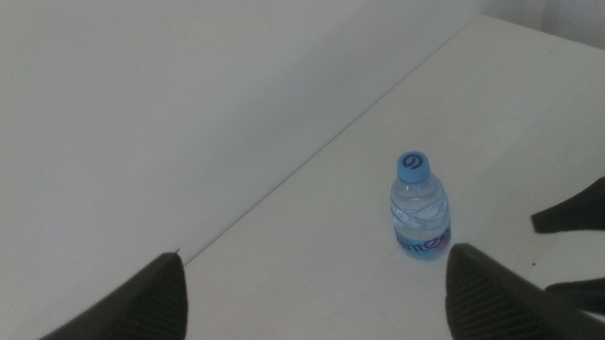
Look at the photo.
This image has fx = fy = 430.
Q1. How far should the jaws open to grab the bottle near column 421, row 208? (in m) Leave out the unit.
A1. 0.061

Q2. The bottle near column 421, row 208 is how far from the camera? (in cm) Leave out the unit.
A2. 43.8

